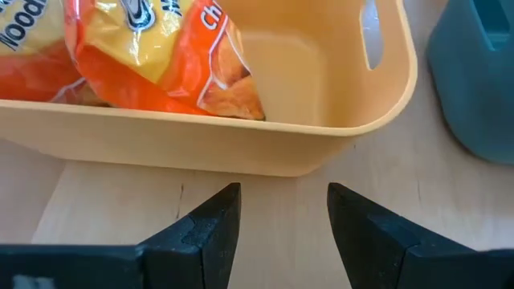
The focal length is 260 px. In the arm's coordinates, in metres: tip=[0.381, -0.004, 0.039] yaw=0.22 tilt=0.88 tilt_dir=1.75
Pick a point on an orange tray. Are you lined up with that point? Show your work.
Orange tray: pixel (242, 144)
Going straight down, the gripper lands at: (274, 219)
Offset right in the picture ~ -0.017 m
Offset up in the picture ~ 0.011 m
Picture right, in the arm's axes = (cos(yaw), sin(yaw)) = (cos(0.22), sin(0.22)) = (0.976, 0.218)
Picture up, in the arm's axes = (-sin(yaw), cos(yaw)) = (-0.218, 0.976)
Move = offset right * picture right + offset up * picture up = -0.017 * (0.976, 0.218) + 0.011 * (-0.218, 0.976) = (-0.019, 0.007) m
Target = tip + move = (0.381, -0.004) + (-0.019, 0.007) = (0.362, 0.003) m
Distance to move = sqrt((-0.019)**2 + 0.007**2) = 0.02025 m
Lined up (within 0.02 m)? 0.02025 >= 0.02, so no
